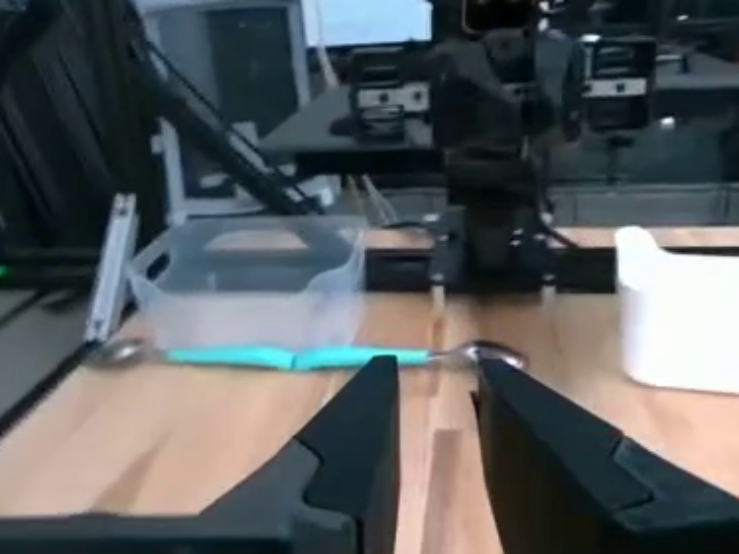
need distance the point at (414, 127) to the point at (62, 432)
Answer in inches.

28.5

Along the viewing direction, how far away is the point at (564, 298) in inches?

24.3

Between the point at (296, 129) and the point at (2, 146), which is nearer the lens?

point at (296, 129)

